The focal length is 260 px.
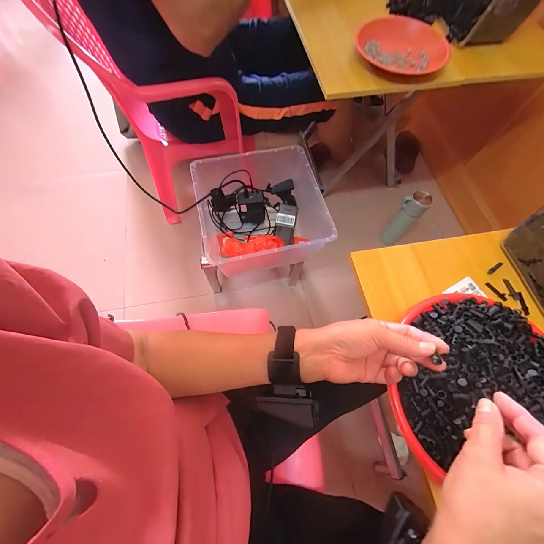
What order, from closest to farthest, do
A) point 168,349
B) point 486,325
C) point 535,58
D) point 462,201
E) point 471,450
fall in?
1. point 471,450
2. point 168,349
3. point 486,325
4. point 535,58
5. point 462,201

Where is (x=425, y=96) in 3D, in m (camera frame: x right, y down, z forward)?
(0.635, -0.726, 1.097)

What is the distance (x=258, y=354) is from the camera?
11.86 inches

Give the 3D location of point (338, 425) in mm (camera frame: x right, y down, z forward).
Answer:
(193, 446, 768)

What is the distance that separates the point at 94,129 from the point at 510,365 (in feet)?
6.737

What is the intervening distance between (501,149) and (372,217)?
478mm

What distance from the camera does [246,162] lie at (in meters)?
0.724

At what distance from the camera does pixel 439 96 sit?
109.5 centimetres

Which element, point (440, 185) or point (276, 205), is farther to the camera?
point (440, 185)

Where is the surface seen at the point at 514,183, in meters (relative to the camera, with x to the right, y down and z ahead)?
(0.796, -0.292, 0.868)

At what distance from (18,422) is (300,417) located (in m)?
0.230

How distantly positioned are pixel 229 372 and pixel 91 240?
138.6 centimetres

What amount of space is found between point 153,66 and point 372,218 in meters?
0.986

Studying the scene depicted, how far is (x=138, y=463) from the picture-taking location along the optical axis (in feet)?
0.689

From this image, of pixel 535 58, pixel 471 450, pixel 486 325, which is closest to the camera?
pixel 471 450

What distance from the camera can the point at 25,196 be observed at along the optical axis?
136.3 centimetres

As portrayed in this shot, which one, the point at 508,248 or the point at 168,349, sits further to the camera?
the point at 508,248

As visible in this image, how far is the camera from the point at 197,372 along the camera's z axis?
0.308 meters

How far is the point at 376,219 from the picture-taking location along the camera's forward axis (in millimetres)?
1219

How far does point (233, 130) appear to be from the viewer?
72.2cm

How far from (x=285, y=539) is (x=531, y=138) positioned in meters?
1.179

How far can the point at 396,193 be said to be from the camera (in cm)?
116.3

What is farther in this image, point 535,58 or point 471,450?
point 535,58
